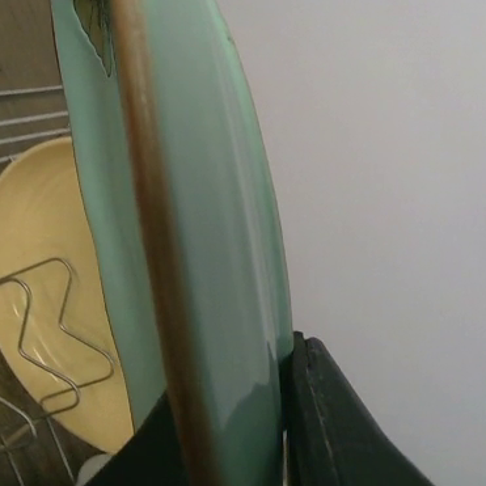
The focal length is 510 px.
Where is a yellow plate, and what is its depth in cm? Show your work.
Position in the image: (34, 222)
Edges: (13, 162), (73, 432)
Apparent span = sqrt((73 - 13)**2 + (432 - 162)**2) = 277 px
Physical span ~ 18.2 cm
Depth = focal length * physical span / apparent span = 510 * 18.2 / 277 = 33.5 cm
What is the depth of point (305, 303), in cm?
56.7
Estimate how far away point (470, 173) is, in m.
0.450
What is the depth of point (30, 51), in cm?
45.3
